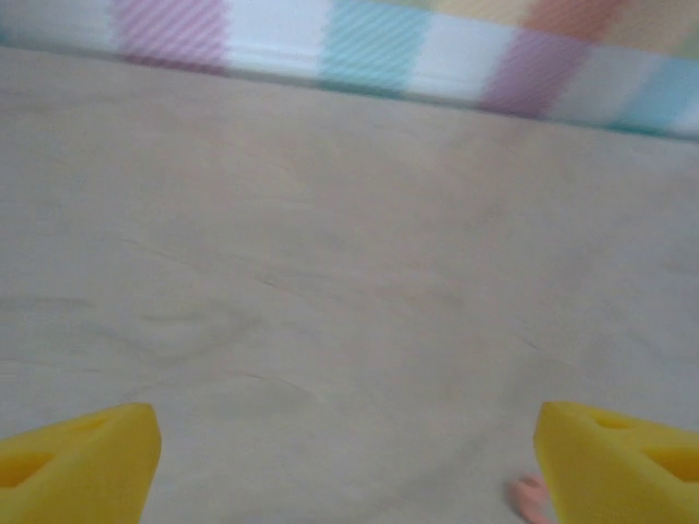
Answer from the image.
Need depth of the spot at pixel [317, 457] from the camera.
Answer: about 232 mm
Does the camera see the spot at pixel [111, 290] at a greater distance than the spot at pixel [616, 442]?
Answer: yes
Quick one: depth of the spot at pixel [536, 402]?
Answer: about 281 mm
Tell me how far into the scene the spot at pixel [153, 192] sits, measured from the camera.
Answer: about 299 mm
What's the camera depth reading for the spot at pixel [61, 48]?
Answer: about 360 mm
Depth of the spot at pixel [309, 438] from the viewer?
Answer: about 236 mm
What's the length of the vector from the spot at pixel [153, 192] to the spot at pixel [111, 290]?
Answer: about 80 mm
